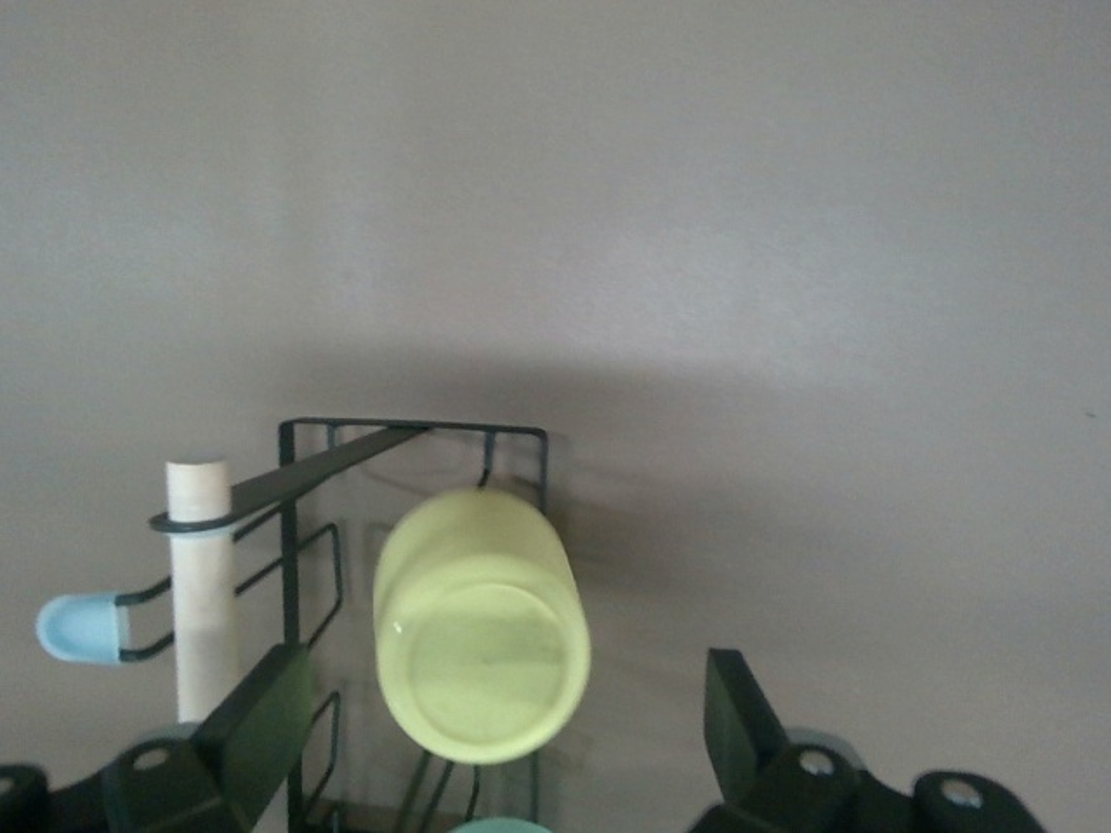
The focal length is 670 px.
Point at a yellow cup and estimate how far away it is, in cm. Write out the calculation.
Location: (483, 623)
Endpoints: (376, 647), (582, 606)
Size in the image = sqrt((582 - 376)**2 + (647 - 606)**2) = 210 px
True size ~ 6.1 cm
Distance = focal length * true size / size in the image = 670 * 6.1 / 210 = 19.5 cm
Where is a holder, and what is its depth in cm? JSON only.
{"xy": [332, 464], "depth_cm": 23.4}
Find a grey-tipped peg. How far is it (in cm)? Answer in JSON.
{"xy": [78, 623], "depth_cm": 18.8}
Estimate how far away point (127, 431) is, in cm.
34.7
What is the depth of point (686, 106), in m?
0.300
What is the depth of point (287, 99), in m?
0.317
